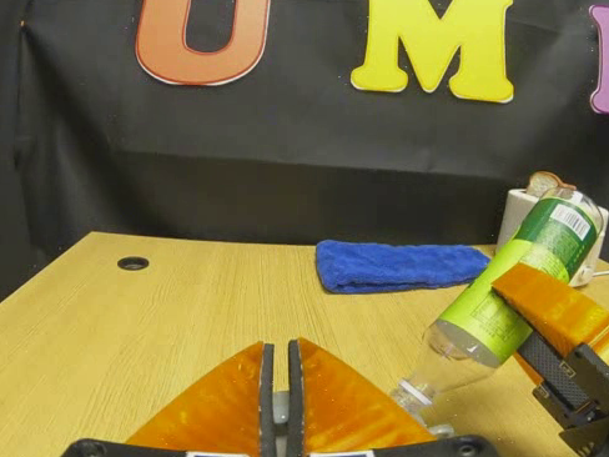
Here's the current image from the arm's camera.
What depth does the camera see the spot at [508, 10] at? I need it in centimeters. Answer: 62.8
Measure the spot at [412, 186] to the spot at [50, 388], straight line. I need it in centimeters. Answer: 66.5
Estimate depth: the spot at [358, 361]. I need it in centimeters. Answer: 41.8
Which one is more in the foreground, the spot at [82, 24] or the spot at [50, 388]? Answer: spot at [50, 388]
Can you tell how far the spot at [514, 121] is from the camera? I need it in centimeters. Answer: 68.5
camera to the spot at [338, 61] distance pls
I need it in centimeters. Answer: 67.3
Tell me how far into the scene the spot at [412, 186] sits, measured from the camera. I need it in centimeters. Answer: 72.0
